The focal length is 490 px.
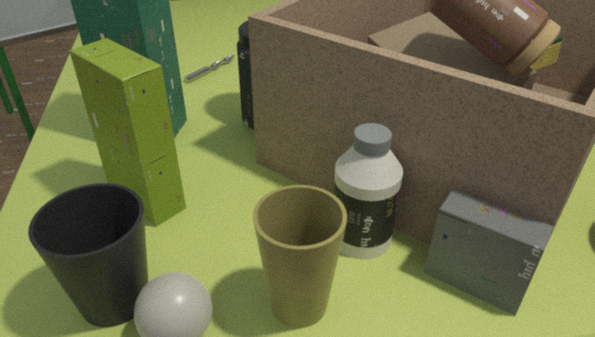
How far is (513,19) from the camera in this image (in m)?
0.47

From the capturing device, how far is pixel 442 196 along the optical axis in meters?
0.43

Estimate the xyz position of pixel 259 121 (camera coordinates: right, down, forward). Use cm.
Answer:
(-4.0, -4.9, 52.3)

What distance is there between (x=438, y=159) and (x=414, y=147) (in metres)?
0.02

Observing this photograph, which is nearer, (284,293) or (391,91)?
(284,293)

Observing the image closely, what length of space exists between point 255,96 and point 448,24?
21.1cm

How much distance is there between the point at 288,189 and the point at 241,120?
282mm

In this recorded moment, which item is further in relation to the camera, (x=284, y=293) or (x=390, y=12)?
(x=390, y=12)

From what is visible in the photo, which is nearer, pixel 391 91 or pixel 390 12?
pixel 391 91

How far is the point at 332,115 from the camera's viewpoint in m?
0.46

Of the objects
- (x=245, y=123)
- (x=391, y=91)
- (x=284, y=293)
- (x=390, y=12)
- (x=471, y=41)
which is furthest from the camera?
(x=390, y=12)

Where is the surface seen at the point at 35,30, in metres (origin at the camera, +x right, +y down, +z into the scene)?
(-0.890, -0.468, 1.681)

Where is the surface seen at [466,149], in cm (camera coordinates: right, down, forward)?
(13.3, -1.5, 38.8)

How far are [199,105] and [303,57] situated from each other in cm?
26.0

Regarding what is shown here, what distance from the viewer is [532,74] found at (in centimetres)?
51.6

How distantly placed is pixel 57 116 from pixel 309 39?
1.271 feet

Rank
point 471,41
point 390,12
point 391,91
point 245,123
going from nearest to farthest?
point 391,91
point 471,41
point 245,123
point 390,12

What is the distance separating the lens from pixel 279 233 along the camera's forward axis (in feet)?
1.27

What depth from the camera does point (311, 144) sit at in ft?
1.62

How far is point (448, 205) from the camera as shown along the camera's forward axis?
39.1cm

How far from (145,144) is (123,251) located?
0.11 metres

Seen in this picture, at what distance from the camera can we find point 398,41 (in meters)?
0.58

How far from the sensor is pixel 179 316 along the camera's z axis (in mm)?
342
